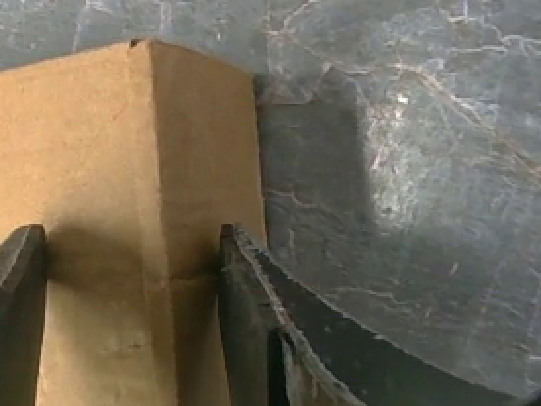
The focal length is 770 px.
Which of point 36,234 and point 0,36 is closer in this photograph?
point 36,234

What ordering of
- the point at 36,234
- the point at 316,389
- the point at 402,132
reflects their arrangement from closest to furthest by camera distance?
the point at 316,389
the point at 36,234
the point at 402,132

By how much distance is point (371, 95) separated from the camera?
170 millimetres

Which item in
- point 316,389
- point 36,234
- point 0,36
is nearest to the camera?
point 316,389

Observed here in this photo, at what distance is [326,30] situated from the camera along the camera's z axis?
17.4 centimetres

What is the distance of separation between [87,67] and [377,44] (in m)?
0.06

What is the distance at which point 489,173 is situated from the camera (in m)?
0.16

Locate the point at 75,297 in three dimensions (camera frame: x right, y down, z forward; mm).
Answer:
(-37, 18, 143)

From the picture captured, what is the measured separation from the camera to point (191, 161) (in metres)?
0.15

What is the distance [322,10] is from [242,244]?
2.58 inches

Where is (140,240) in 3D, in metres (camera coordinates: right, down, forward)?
(-0.023, 0.007, 0.136)

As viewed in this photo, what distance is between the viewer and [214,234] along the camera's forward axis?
153mm

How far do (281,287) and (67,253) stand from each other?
0.162 ft

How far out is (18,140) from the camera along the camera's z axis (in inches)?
5.80

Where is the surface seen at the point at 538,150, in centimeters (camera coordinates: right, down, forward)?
(5.0, -1.0, 15.5)

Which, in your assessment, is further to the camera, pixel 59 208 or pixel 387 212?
pixel 387 212

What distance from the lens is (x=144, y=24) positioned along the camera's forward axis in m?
0.20

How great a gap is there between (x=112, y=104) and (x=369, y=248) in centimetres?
6.5

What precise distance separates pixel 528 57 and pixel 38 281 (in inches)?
4.02

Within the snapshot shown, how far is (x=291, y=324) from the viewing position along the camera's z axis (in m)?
0.10

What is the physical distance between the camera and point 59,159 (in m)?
0.14
